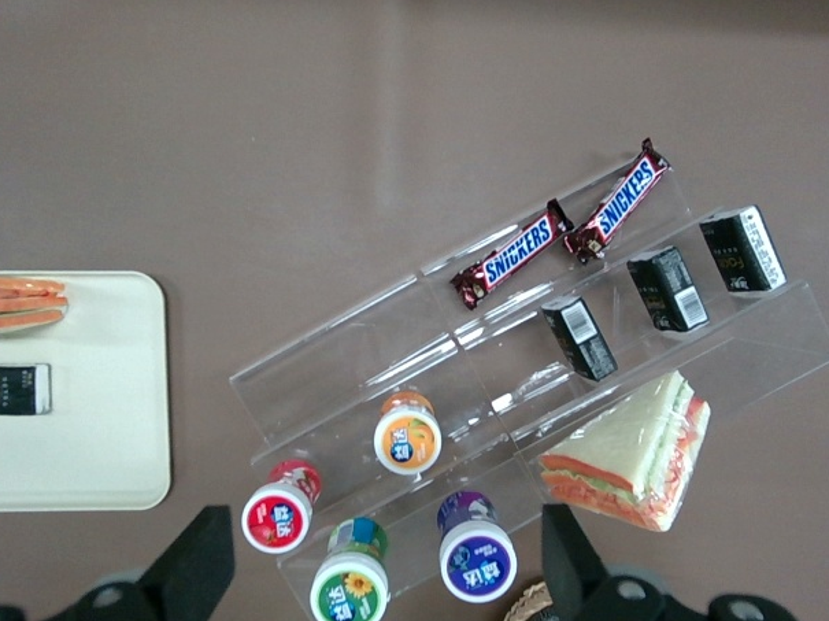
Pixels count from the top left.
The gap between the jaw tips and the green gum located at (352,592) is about 26 centimetres.
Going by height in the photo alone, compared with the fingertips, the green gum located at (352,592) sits lower.
